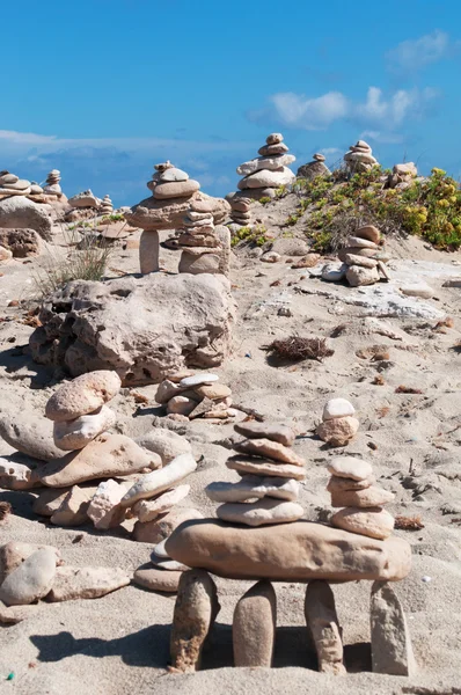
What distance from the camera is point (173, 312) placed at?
7793 millimetres

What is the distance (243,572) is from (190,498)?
1907mm

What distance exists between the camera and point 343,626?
366 cm

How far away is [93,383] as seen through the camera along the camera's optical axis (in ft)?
16.2

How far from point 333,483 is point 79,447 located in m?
1.89

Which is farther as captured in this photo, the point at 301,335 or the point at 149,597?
the point at 301,335

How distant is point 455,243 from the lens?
1334 cm

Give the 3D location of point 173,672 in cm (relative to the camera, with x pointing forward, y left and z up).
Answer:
(322, 22, -125)

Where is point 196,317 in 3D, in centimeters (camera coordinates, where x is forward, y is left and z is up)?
(783, 32, 28)

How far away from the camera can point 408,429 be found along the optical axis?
6.55 meters

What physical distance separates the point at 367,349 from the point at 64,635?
568 centimetres

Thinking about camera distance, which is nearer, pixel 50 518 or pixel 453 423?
pixel 50 518

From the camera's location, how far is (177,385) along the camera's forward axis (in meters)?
7.02

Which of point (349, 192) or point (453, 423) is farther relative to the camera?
point (349, 192)

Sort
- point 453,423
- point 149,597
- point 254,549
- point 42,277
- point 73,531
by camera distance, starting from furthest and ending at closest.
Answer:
point 42,277
point 453,423
point 73,531
point 149,597
point 254,549

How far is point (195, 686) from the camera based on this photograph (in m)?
3.06

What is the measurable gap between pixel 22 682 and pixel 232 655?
83cm

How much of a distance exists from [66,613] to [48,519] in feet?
4.25

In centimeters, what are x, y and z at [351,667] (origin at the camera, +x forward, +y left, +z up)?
(331, -48, -127)

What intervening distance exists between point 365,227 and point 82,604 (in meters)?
8.63

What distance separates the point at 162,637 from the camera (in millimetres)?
3529

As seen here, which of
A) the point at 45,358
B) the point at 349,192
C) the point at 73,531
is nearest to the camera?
the point at 73,531

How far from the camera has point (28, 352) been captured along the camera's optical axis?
27.1 ft
